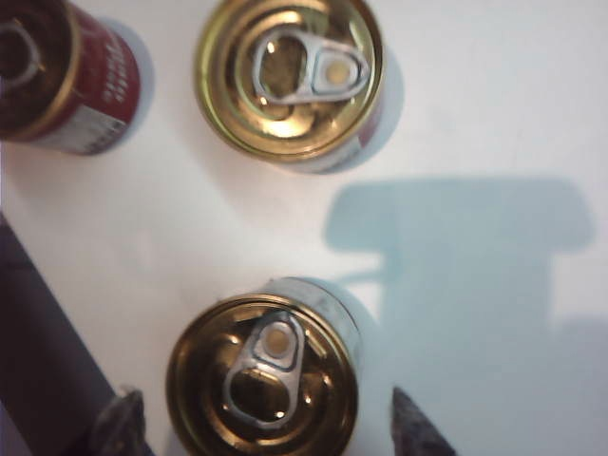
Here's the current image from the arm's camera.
1. Is the can @ 263,377 further away from the camera than the spot at 238,254? Answer in JSON.
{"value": false}
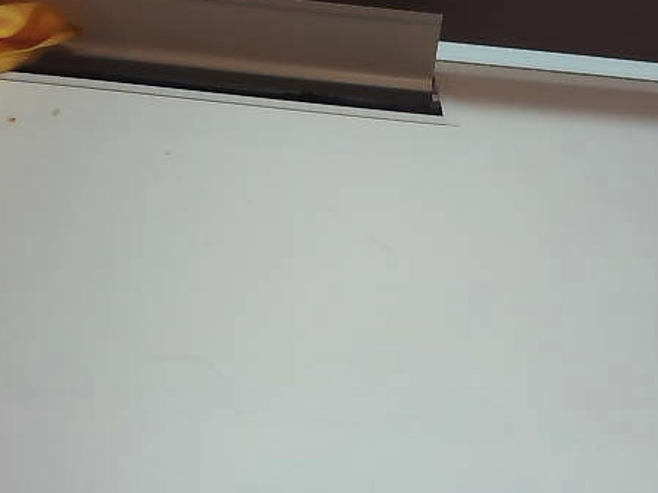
2. Is the spot at 132,336 further away from the camera than the spot at 473,73? Answer in JSON.
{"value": false}
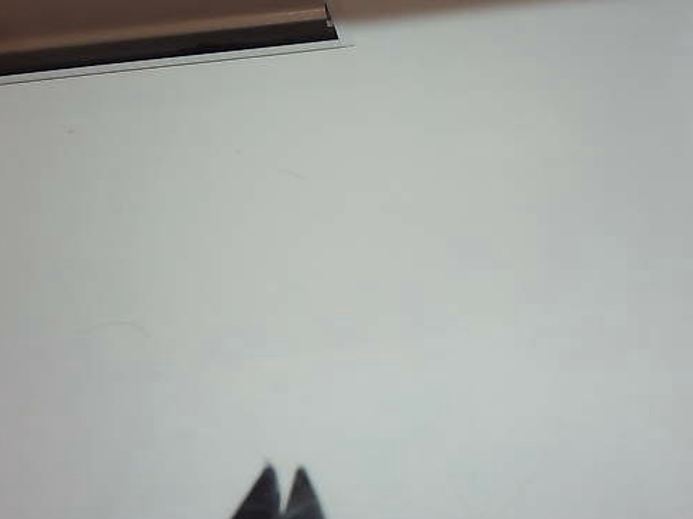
3. Is the spot at 612,214 further away from the camera than the spot at 568,514? Answer in JSON.
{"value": true}
